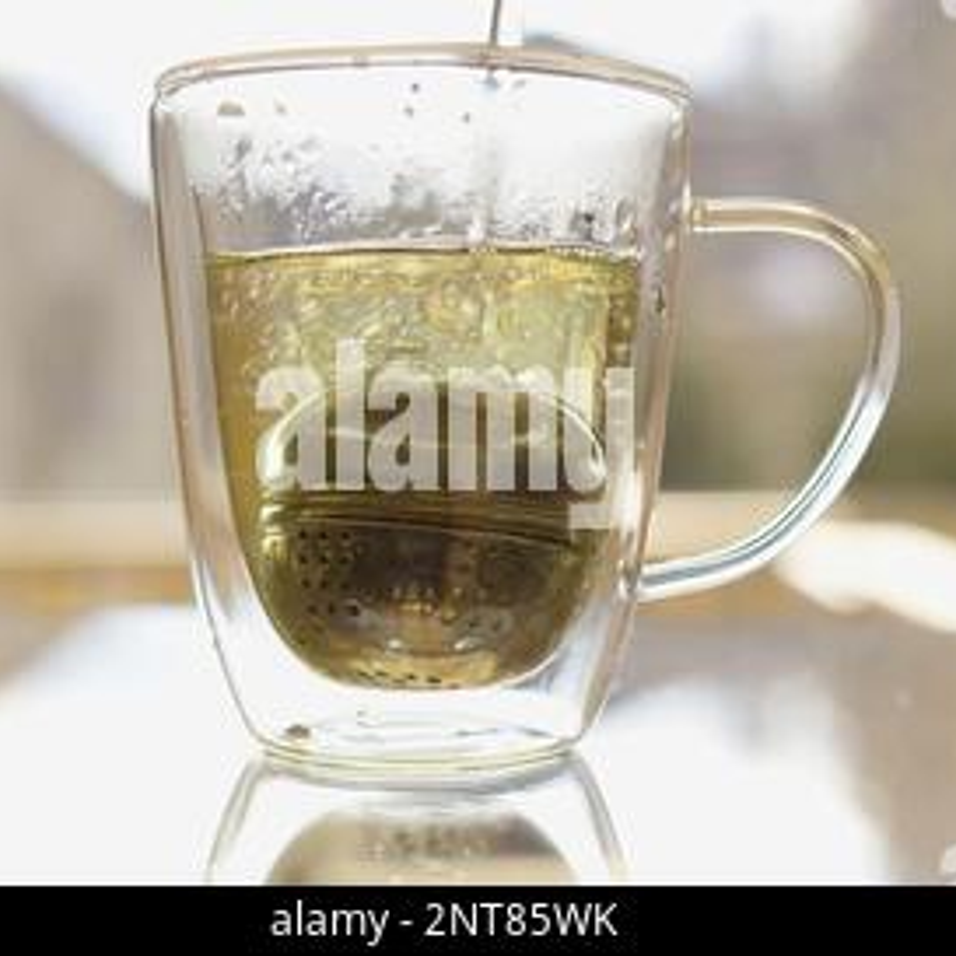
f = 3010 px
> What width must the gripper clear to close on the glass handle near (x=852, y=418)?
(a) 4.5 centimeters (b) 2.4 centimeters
a
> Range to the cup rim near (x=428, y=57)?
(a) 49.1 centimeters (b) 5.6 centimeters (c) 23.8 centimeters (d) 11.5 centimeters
a
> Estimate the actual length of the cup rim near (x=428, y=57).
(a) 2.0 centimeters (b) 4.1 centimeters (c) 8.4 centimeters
c
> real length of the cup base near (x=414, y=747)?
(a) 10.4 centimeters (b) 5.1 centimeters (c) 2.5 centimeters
b
